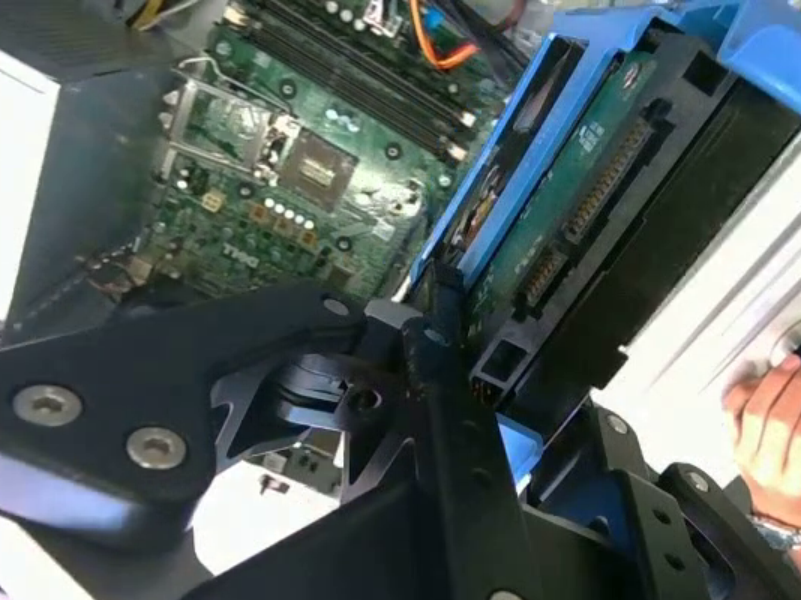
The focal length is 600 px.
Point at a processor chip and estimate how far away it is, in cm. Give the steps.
Pixel: (318, 168)
Edge pixels: (290, 154), (346, 187)
Size in pixels = √((346 - 290)² + (187 - 154)²) = 65 px
Actual size ≈ 4.1 cm
Depth = focal length · actual size / size in pixels = 600 · 4.1 / 65 = 37.8 cm
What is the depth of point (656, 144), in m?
0.103
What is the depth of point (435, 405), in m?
0.096
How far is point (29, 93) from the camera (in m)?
0.244
